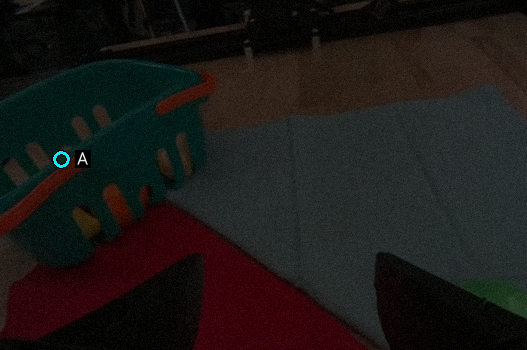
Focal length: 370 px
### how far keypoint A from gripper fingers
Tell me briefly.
Straight-line range from the fingertips to keypoint A: 20.1 centimetres.

